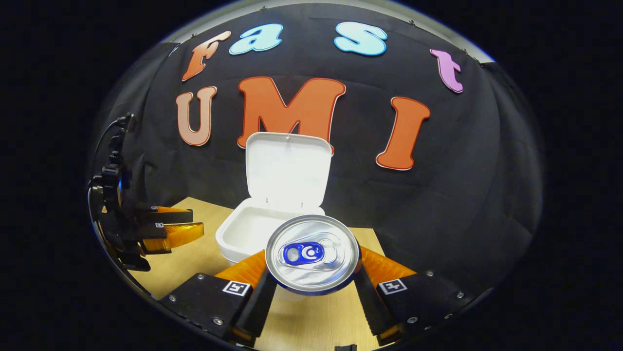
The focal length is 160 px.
| range to the point at column 426, row 104 | 361 millimeters. |
| camera depth of the point at column 371, row 213 | 638 millimeters. |
| which nearer the blue aluminium pop can near column 311, row 253 vs the point at column 225, row 185 | The blue aluminium pop can near column 311, row 253. |
| measured distance the point at column 221, row 177 to the blue aluminium pop can near column 311, row 253 | 661 millimeters. |
| depth reading for the point at column 327, row 214 | 661 millimeters. |
| the point at column 225, row 185 → the point at column 327, row 214 length | 486 millimeters. |
| Distance (the point at column 303, row 103, the point at column 198, row 210) | 770 millimeters. |
